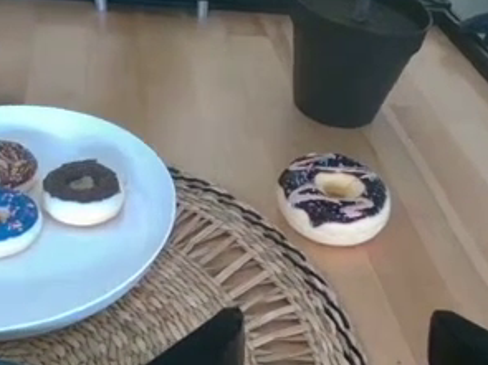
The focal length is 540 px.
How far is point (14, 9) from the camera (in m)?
0.542
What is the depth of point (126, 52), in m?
0.521
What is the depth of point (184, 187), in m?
0.392
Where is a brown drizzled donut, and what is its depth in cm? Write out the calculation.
Position in the image: (81, 182)
Endpoints: (43, 181), (118, 181)
Size in the image = 118 − 43 = 75 px
True size ≈ 4.5 cm
Distance = focal length × true size ÷ size in the image = 540 × 4.5 ÷ 75 = 32.4 cm
